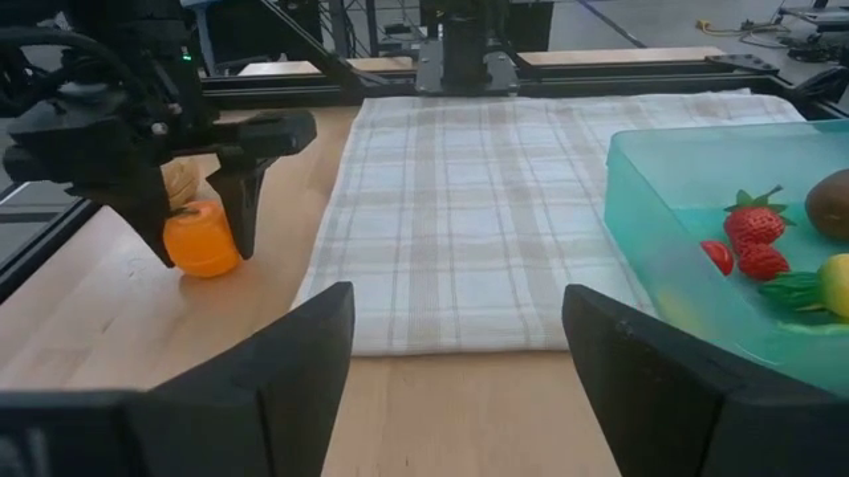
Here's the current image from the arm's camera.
In the real world, how wide is the orange ribbed toy fruit? Use cm. Return JSON.
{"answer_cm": 4.1}

Report the point-to-point distance between the checked cloth at 460,232 and the orange ribbed toy fruit at 199,237. Use cm. Return JSON.
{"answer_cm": 18.8}

How far does the camera sit from the checked cloth? Use cm. Return JSON.
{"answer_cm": 33.8}

